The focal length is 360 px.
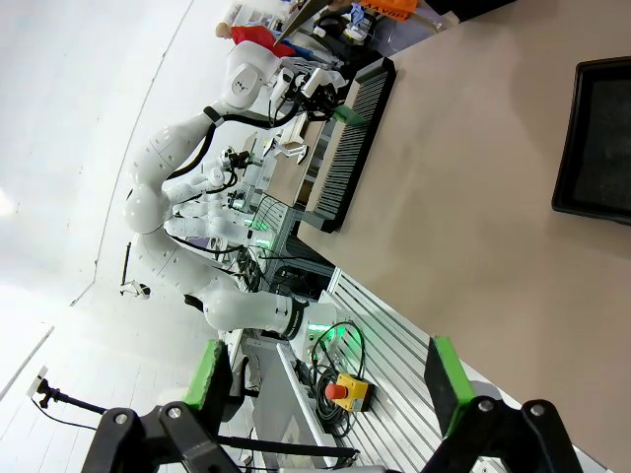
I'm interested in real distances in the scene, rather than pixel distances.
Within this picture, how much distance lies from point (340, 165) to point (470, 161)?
1.587 ft

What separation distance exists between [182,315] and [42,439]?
11.839 feet

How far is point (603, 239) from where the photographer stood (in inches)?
10.62

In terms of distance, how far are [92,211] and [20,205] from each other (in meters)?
1.321

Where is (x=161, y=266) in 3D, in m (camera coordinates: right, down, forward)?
(-0.409, 0.060, 0.872)

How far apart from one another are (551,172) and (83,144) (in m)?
5.656

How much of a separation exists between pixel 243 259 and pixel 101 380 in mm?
2202

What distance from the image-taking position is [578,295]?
11.23 inches

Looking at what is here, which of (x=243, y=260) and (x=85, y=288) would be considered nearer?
(x=243, y=260)

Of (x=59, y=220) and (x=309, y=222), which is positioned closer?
(x=309, y=222)

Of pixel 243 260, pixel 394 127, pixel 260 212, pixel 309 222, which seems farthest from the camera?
pixel 260 212

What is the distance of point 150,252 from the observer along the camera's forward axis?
0.852m

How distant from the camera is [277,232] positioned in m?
2.098

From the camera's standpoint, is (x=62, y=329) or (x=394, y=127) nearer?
(x=394, y=127)

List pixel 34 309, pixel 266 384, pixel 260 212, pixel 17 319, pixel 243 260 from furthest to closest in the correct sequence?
pixel 34 309 > pixel 17 319 > pixel 260 212 > pixel 243 260 > pixel 266 384

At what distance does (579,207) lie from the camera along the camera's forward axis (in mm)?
288

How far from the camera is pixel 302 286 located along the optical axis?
2.601m

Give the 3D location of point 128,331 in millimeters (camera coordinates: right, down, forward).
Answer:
(-2522, 1181, 4202)

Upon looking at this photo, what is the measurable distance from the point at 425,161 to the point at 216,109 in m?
0.584

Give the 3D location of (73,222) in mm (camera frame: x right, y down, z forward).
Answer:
(-3809, -337, 4639)

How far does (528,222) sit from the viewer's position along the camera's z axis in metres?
0.372

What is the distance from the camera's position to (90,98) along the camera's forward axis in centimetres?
415.1

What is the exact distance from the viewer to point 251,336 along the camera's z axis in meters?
2.401
